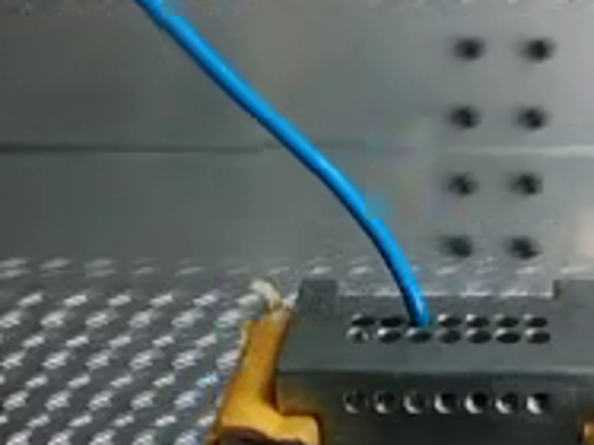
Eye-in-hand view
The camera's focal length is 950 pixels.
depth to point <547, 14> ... 41 centimeters
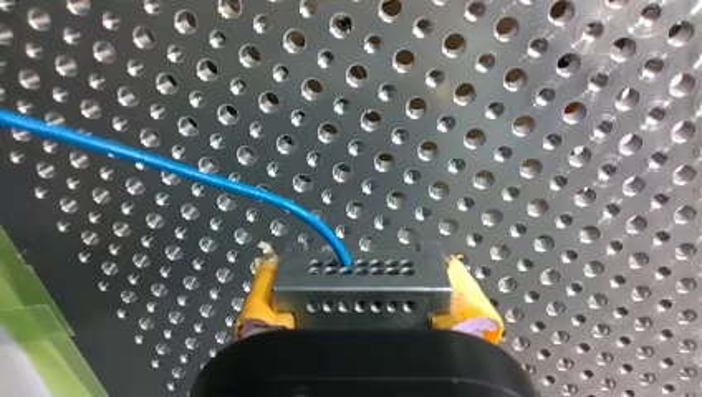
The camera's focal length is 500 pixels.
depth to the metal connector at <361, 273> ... 12 centimeters
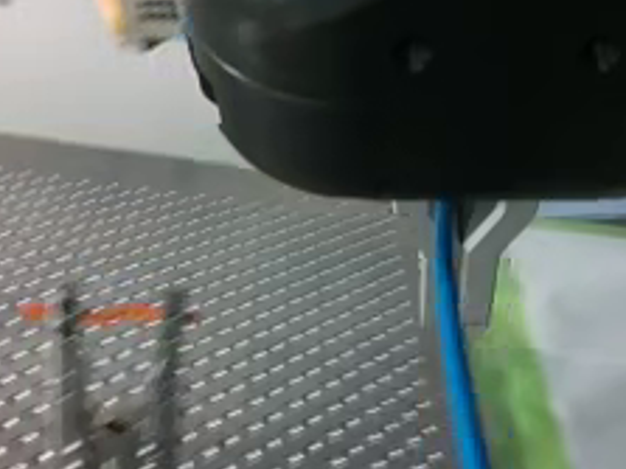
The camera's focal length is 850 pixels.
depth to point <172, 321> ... 22 centimeters
